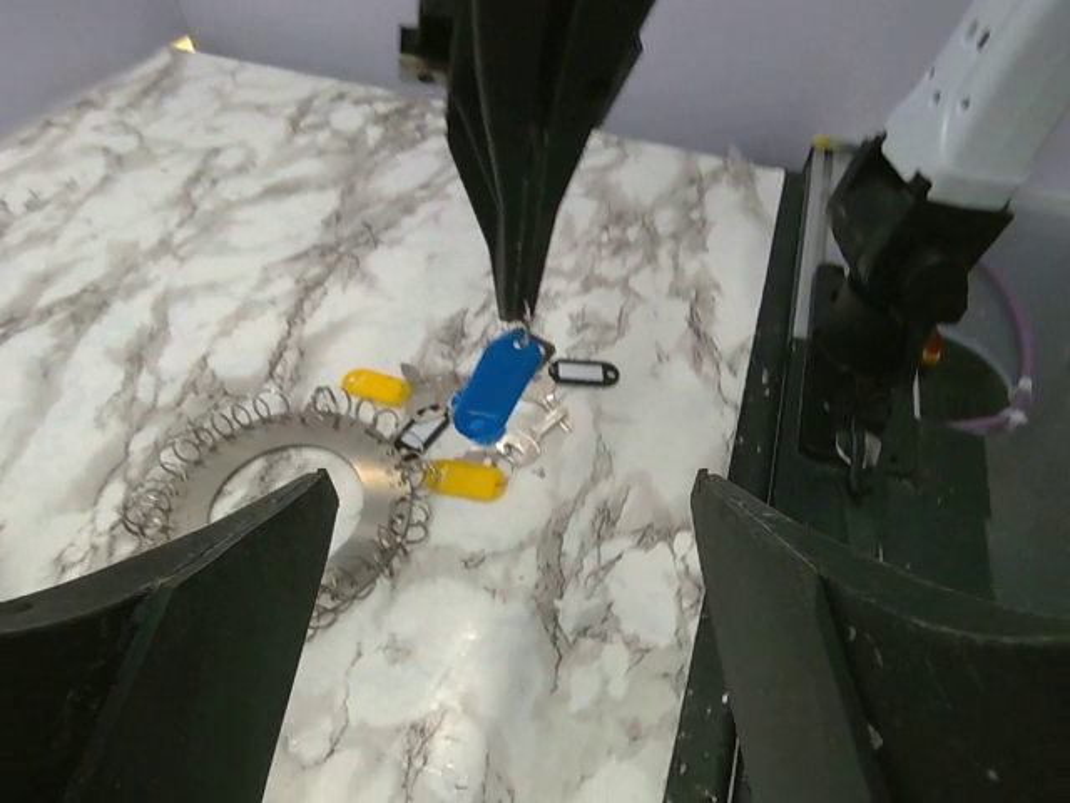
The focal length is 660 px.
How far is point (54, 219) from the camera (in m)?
0.54
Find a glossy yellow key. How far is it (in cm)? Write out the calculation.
Position in the image: (455, 477)
Edge pixels: (429, 473), (505, 486)
Span in pixels = √((505 - 429)² + (486 - 473)²) = 77 px
Actual span ≈ 4.6 cm
Distance = focal length · actual span / span in pixels = 660 · 4.6 / 77 = 39.4 cm
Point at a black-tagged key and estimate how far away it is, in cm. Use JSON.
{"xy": [565, 372], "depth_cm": 44.4}
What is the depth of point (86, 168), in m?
0.59
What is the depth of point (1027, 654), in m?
0.05
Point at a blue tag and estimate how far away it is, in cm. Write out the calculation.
Position in the image: (510, 360)
Edge pixels: (473, 373), (519, 398)
Span in pixels = √((519 - 473)² + (398 - 373)²) = 52 px
Actual span ≈ 1.9 cm
Distance = focal length · actual span / span in pixels = 660 · 1.9 / 52 = 24.1 cm
